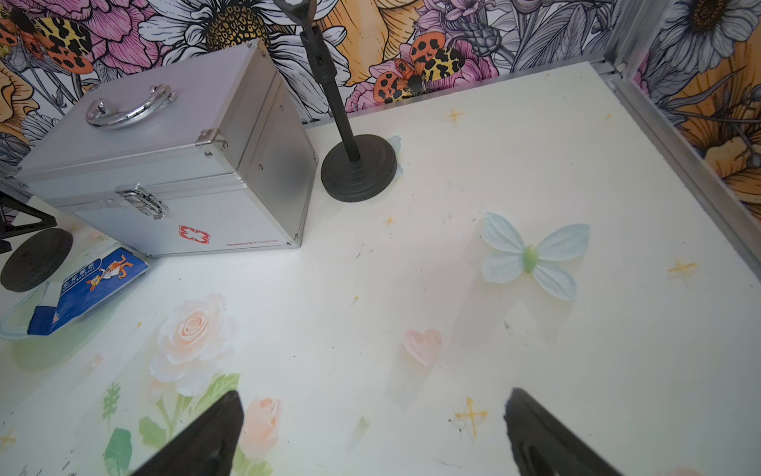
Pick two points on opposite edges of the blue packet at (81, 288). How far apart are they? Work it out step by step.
True size ≈ 5.7 cm
Opposite edges: (72, 273), (93, 308)
Apparent size = √((93 - 72)² + (308 - 273)²) = 41 px
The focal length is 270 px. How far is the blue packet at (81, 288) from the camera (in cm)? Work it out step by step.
Depth = focal length × true size / apparent size = 270 × 5.7 / 41 = 37.5 cm
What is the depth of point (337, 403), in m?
0.25
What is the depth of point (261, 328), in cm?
30.8
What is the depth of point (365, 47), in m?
0.41
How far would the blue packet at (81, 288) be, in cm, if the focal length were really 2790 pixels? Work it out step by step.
Depth = focal length × true size / apparent size = 2790 × 5.7 / 41 = 387.9 cm
